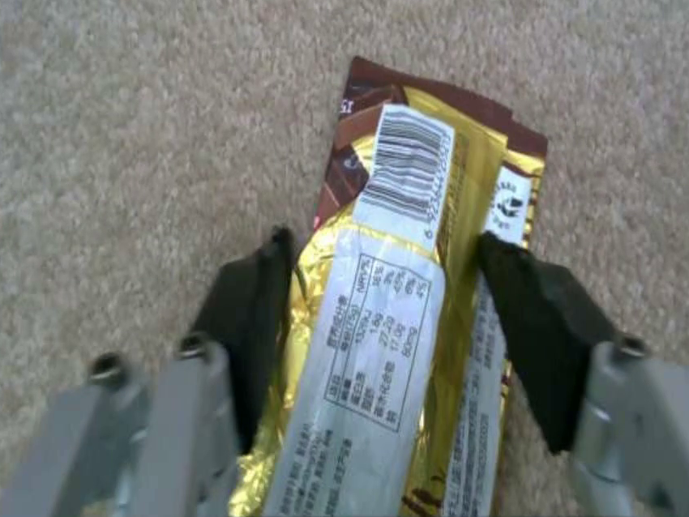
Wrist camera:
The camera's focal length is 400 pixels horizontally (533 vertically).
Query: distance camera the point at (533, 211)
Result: About 13.4 cm from the camera.
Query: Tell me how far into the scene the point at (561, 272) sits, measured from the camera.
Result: 10.0 cm, roughly.
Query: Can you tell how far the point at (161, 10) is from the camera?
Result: About 15.0 cm.
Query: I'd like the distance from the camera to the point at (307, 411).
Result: Somewhere near 10.4 cm.
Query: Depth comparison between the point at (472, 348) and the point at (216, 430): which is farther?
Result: It would be the point at (472, 348).
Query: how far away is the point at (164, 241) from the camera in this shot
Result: 12.4 cm.
